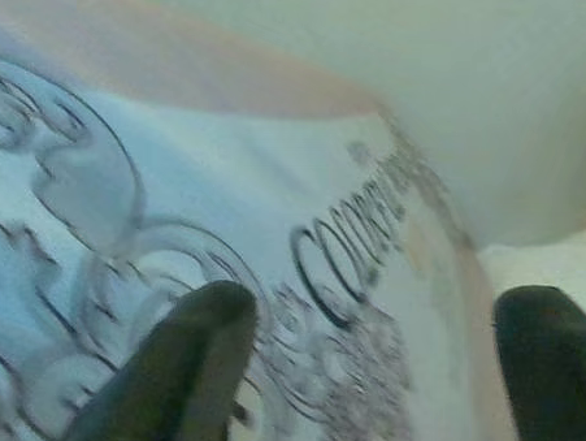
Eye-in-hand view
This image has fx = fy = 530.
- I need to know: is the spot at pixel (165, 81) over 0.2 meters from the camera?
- yes
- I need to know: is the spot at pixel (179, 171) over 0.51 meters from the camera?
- no
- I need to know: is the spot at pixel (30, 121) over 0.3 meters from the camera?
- no
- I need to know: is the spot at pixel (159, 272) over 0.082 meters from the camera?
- yes
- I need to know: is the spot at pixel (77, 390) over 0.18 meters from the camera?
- no
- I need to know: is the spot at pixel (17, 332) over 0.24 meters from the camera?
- no
